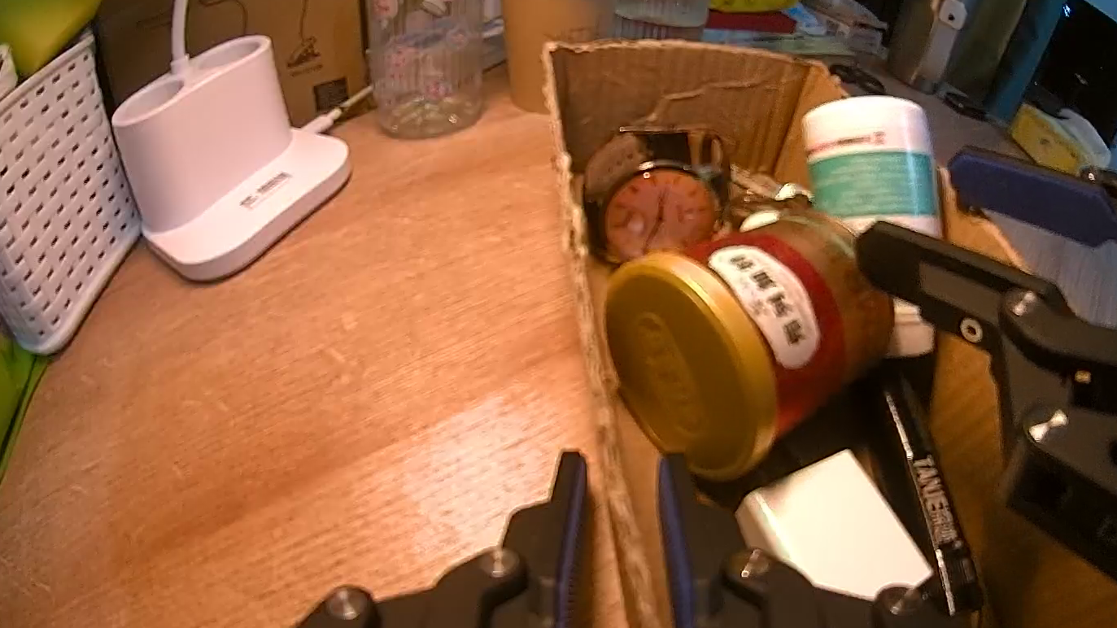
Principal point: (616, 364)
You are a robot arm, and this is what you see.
Q: Output the position of the gold-lidded red jar relative to the camera: x, y, z in cm, axes x forward, y left, z up.
A: (9.7, -2.3, 0.1)
Q: What is the camera-relative position of the white pill bottle, in cm, with the axes x forward, y left, z up?
A: (12.2, -7.3, 5.4)
